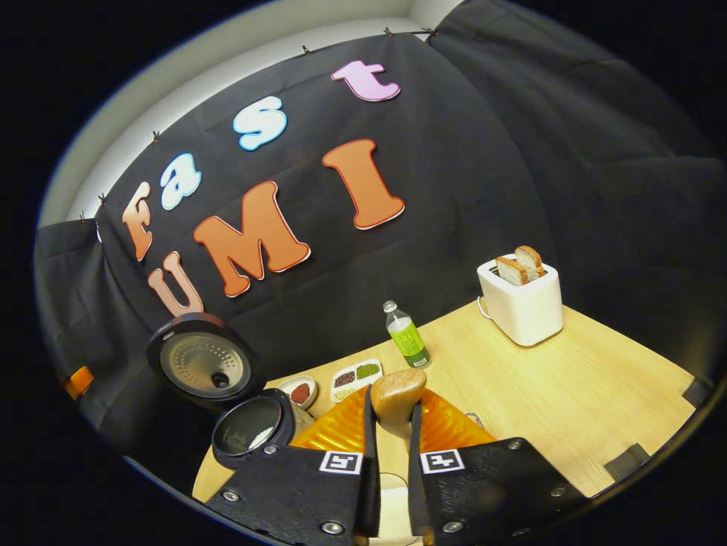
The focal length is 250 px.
Operator: whats closer to the camera the rice cooker at (x=251, y=431) or point (x=339, y=141)
Robot: the rice cooker at (x=251, y=431)
Operator: The wooden spoon at (x=397, y=393) from point (x=339, y=141), distance in centimeters?
Robot: 78.1 cm
Operator: Answer this for the image: the wooden spoon at (x=397, y=393) closer to the camera than point (x=331, y=227)? (Y/N)
Robot: Y
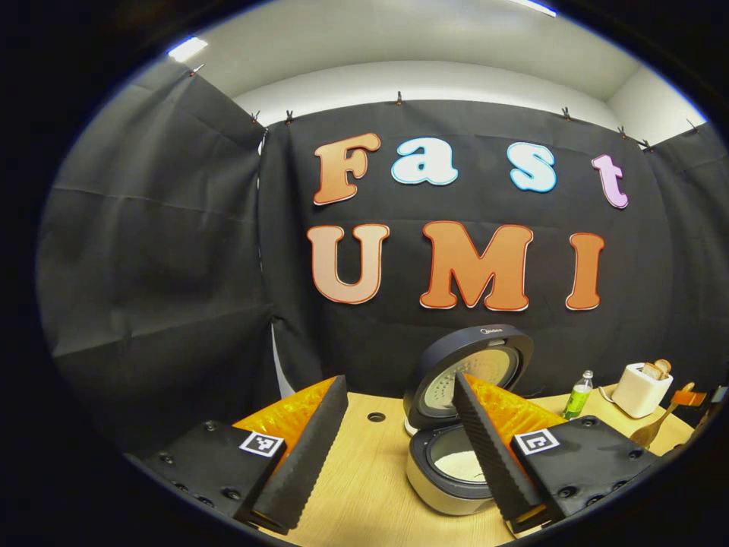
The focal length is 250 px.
Operator: whats closer to the camera point (x=446, y=383) or point (x=224, y=135)
Robot: point (x=446, y=383)
Operator: Point (x=581, y=362) from point (x=443, y=257), distance in centimeters?
Robot: 72.3 cm
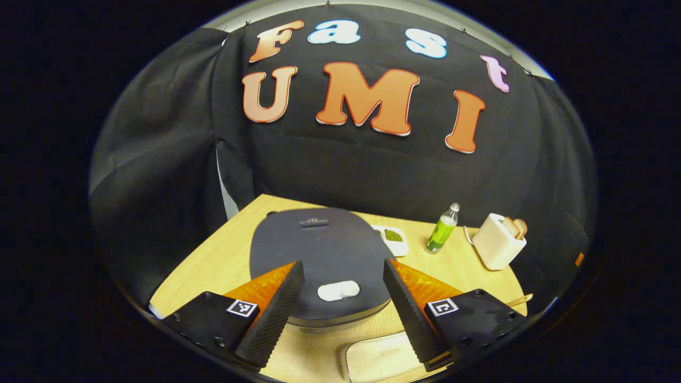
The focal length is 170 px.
Operator: whats closer to the camera the rice cooker at (x=324, y=249) or point (x=275, y=310)
Robot: point (x=275, y=310)
Operator: The rice cooker at (x=324, y=249) from point (x=313, y=168), distance in centimeters?
Robot: 54.3 cm
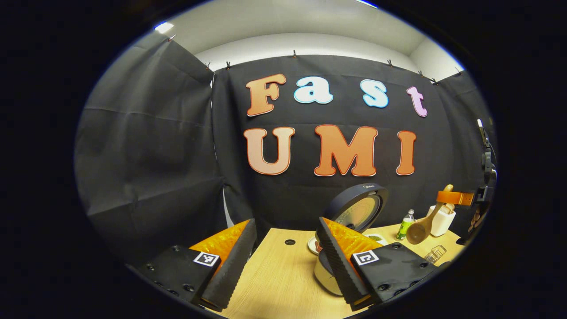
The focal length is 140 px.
Operator: Point (x=314, y=84) from point (x=226, y=184), distance in centimeters?
Robot: 98.1 cm
